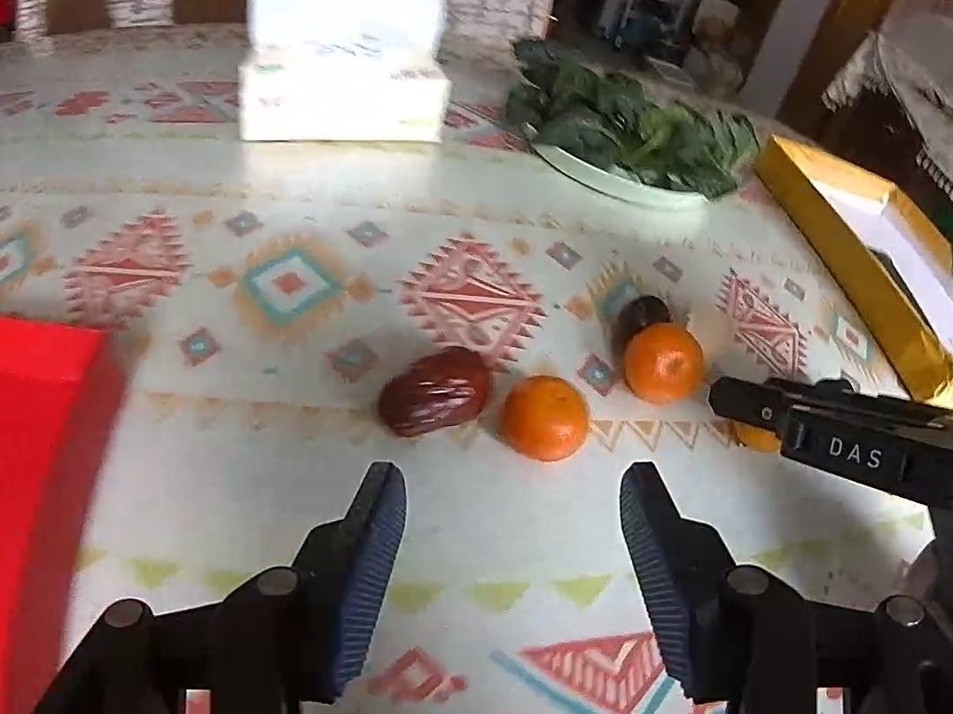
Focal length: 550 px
Please compute the straight-line distance between the red date at (434, 401) and the tissue box at (347, 86). Measure in inches. No need to be exact.

9 inches.

Length of the red date? Measure in inches. No need to be exact.

2 inches.

At what distance from the camera does the tissue box appear? Measure in inches. No need to be exact.

12 inches.

Any idea how wide the red date is? Measure in inches. No need to be exact.

1 inch.

distance from camera to the red date? Measure in inches. No need to be exact.

8 inches.

